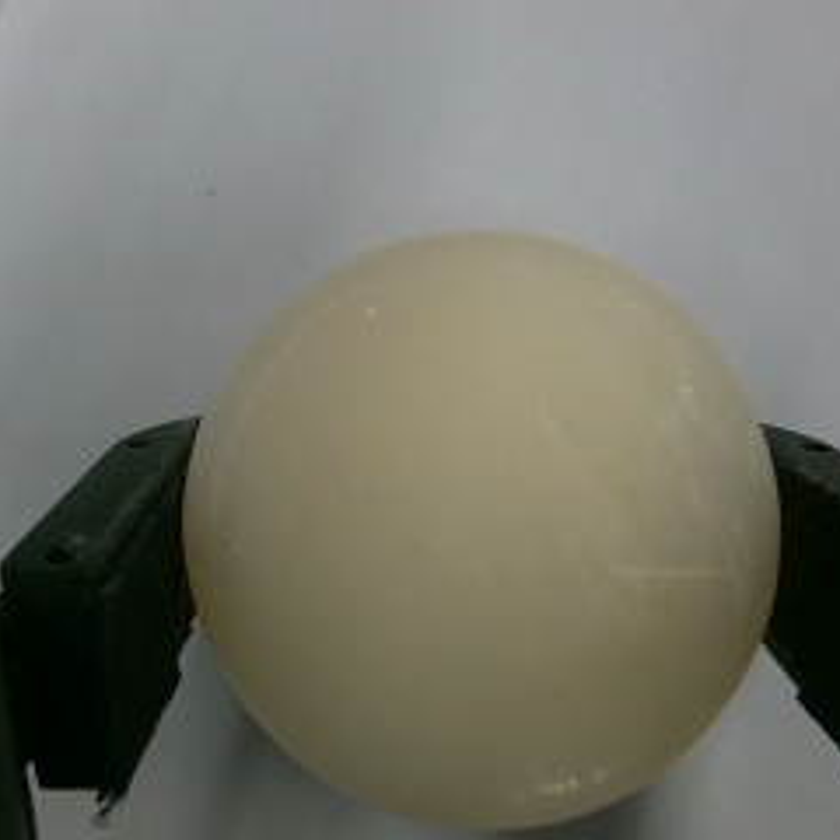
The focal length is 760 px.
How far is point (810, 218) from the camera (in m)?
0.117
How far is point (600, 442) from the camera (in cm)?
7.4
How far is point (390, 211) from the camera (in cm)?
11.8
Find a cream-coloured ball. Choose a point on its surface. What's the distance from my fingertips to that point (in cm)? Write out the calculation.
Where the fingertips would meet: pixel (464, 470), depth ≈ 11.4 cm
Cream-coloured ball: pixel (484, 512), depth ≈ 7.2 cm
Ahead = object depth - fingertip depth = 7.2 - 11.4 = -4.2 cm
Right of the fingertips ≈ -0.1 cm
Down from the fingertips ≈ 0.1 cm
Total distance = √(ahead² + right² + down²) = √((-4.2)² + (-0.1)² + 0.1²) = 4.2 cm
